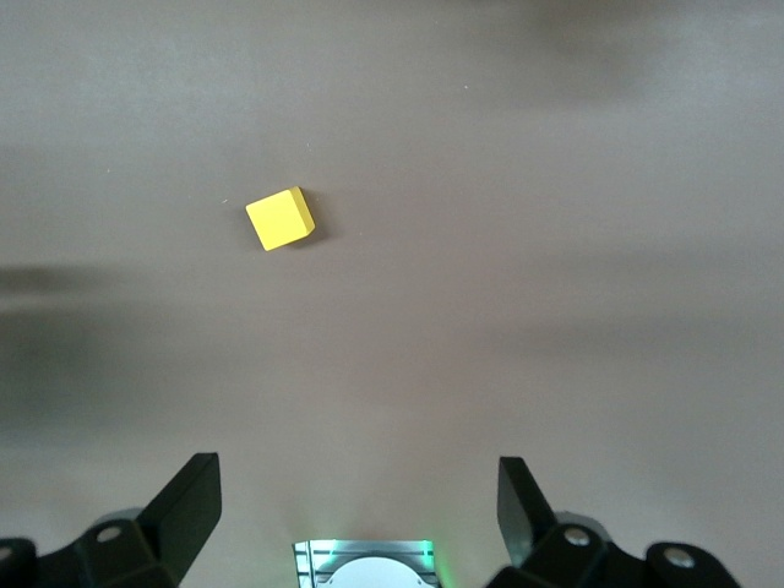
[request] You're trying to reach the block. Move left or right?
[reply] left
[request] As viewed from the wrist camera, by how much is the block above or below the gripper's line?
[reply] up: 0.099 meters
[request] What distance along the pointing axis separates the jaws from the block?
[reply] 0.328 meters
